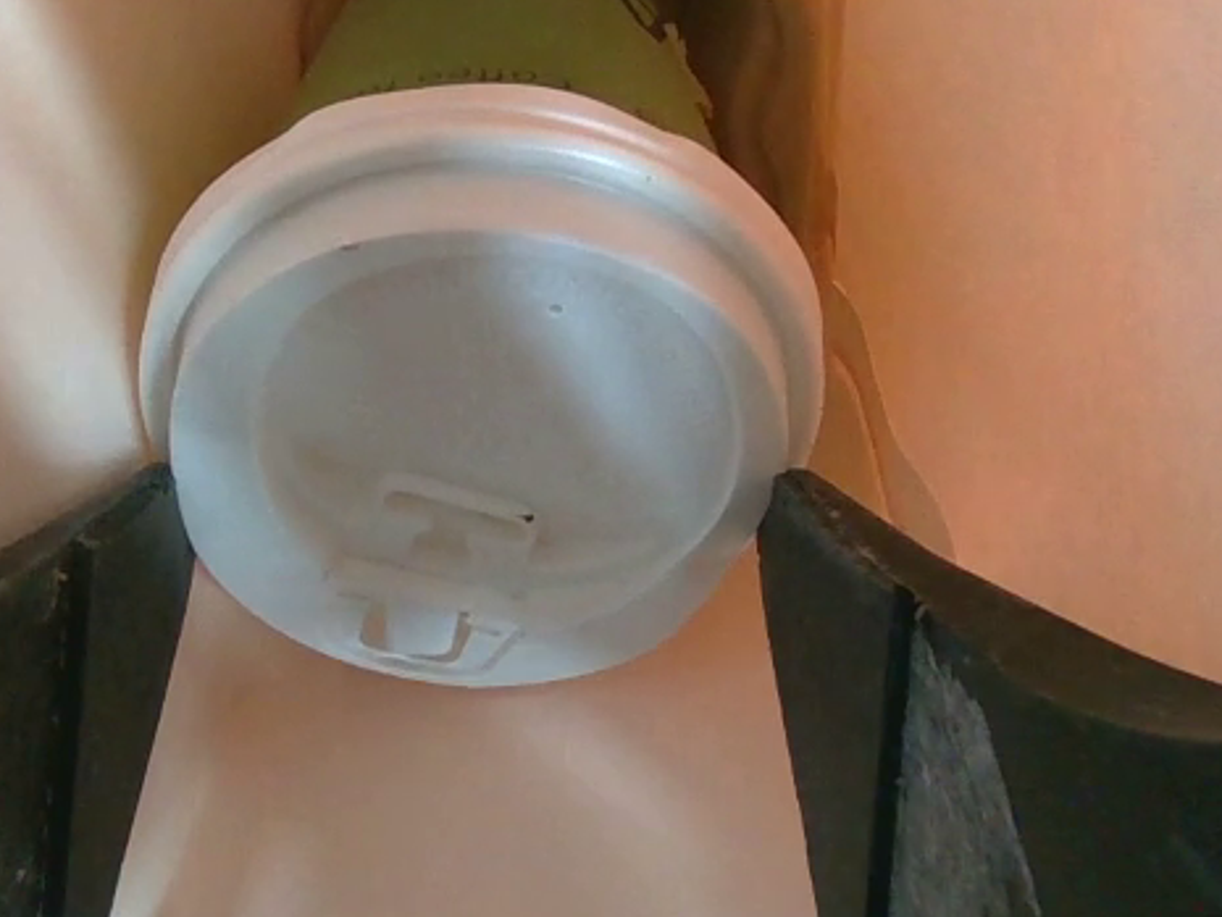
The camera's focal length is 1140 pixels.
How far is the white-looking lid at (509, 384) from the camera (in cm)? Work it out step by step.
Actual span ≈ 8.1 cm
Opposite edges: (143, 384), (821, 384)
Apparent span = 821 − 143 = 678 px
Distance = focal length × actual span ÷ apparent span = 1140 × 8.1 ÷ 678 = 13.6 cm
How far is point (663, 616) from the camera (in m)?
0.145
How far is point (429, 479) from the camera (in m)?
0.135
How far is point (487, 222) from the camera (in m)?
0.116
